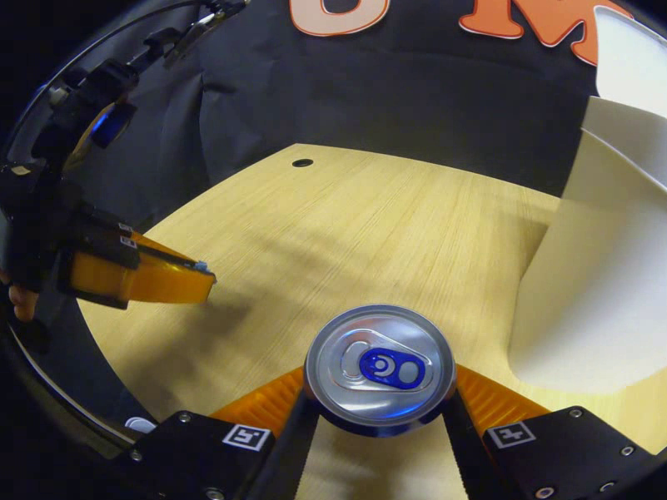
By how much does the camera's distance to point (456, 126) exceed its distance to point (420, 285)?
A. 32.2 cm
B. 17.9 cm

B.

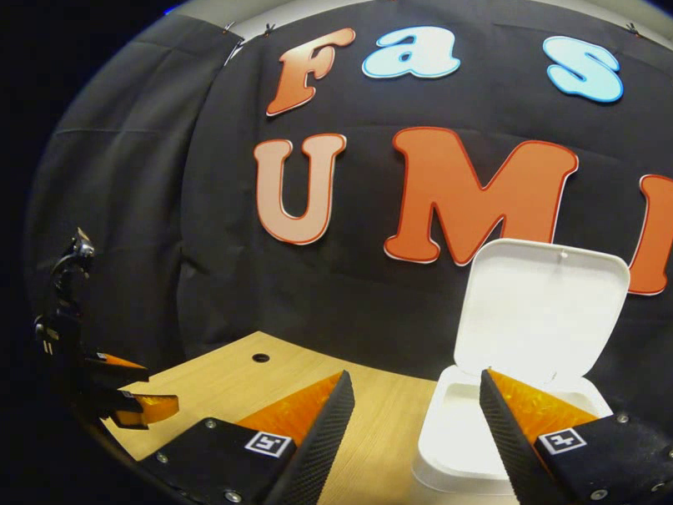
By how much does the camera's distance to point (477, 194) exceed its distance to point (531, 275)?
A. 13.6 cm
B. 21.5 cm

B.

